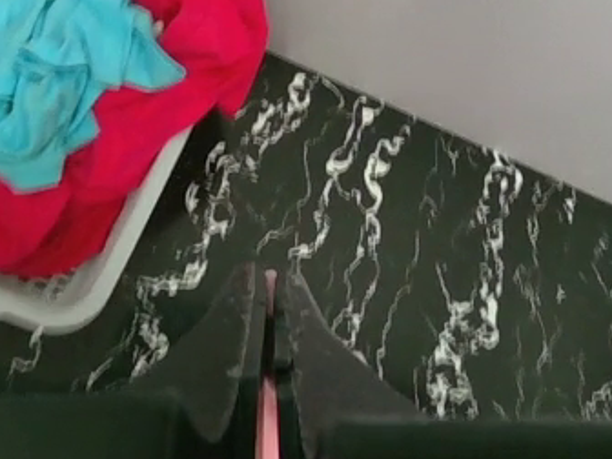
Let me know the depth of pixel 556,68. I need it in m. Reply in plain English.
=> Pixel 556,68 sits 0.644 meters from the camera.
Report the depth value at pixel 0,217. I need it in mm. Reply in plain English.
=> From where the picture was taken, pixel 0,217 is about 551 millimeters away.
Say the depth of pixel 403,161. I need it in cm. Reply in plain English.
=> Along the camera's viewing axis, pixel 403,161 is 74.2 centimeters out.
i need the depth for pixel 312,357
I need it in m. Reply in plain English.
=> Seen from the camera, pixel 312,357 lies at a depth of 0.091 meters.
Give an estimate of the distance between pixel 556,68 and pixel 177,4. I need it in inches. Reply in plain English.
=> The real-world distance between pixel 556,68 and pixel 177,4 is approximately 13.5 inches.
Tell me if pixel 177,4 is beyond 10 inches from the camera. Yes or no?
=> Yes.
